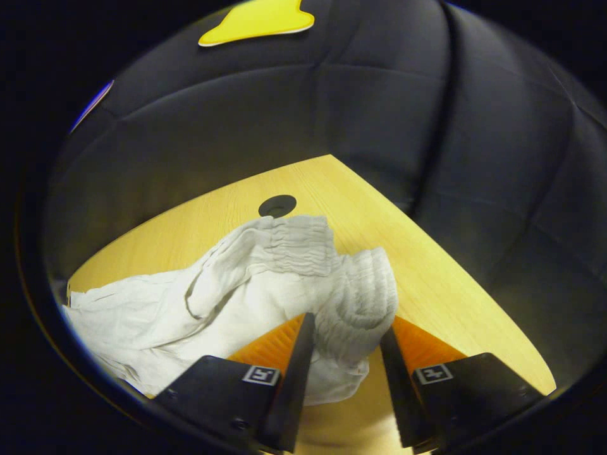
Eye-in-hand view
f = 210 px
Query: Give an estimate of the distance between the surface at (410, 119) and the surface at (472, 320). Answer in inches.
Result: They're about 14.5 in apart.
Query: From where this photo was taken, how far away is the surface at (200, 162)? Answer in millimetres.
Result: Its depth is about 303 mm.
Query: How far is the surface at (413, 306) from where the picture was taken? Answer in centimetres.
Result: 12.6 cm.
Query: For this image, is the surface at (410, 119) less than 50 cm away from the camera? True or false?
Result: true
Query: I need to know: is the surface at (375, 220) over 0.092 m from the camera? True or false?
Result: true
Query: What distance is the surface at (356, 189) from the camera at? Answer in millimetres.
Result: Approximately 260 mm.
